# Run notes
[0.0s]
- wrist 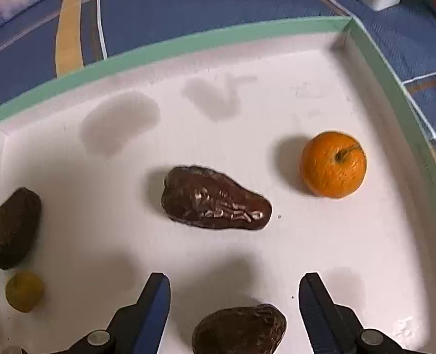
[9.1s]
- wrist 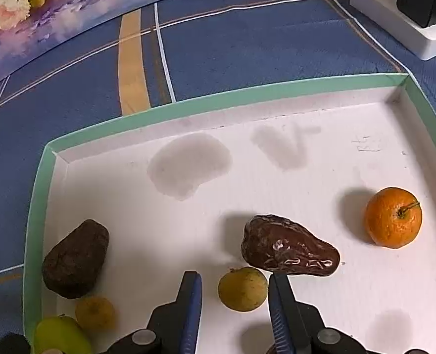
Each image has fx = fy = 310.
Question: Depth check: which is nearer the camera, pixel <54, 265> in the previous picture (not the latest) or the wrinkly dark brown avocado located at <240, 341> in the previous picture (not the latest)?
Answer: wrinkly dark brown avocado located at <240, 341> in the previous picture (not the latest)

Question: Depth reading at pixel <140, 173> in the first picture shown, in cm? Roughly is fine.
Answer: 18

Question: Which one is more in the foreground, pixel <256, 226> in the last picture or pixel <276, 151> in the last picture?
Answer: pixel <256, 226> in the last picture

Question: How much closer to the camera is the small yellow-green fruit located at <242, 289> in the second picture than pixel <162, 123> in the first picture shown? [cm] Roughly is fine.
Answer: 5

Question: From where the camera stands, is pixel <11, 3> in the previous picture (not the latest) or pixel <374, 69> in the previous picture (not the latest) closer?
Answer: pixel <374, 69> in the previous picture (not the latest)

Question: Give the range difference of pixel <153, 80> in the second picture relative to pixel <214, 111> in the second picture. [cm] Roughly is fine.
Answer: 4

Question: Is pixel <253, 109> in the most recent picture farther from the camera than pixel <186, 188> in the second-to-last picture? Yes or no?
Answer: Yes.

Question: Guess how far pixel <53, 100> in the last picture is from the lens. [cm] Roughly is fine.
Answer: 28

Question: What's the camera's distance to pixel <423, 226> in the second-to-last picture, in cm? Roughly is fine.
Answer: 15

